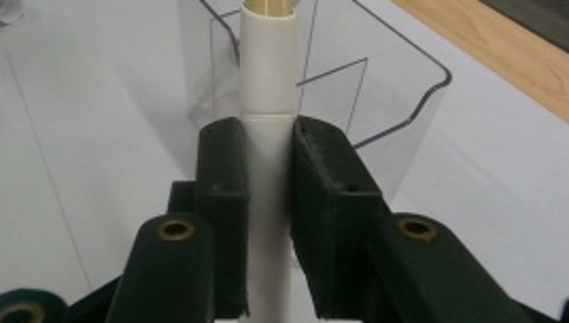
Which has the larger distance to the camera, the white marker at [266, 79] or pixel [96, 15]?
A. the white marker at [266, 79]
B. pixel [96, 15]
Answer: B
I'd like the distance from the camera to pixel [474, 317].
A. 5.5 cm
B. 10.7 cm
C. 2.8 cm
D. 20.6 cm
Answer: A
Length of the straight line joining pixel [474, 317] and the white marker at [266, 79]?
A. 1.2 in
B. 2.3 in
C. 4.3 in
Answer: B
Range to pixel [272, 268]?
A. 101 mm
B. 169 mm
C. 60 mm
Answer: A
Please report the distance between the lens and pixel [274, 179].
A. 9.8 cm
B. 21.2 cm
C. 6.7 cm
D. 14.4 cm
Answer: A
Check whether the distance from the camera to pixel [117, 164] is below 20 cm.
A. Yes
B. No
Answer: B
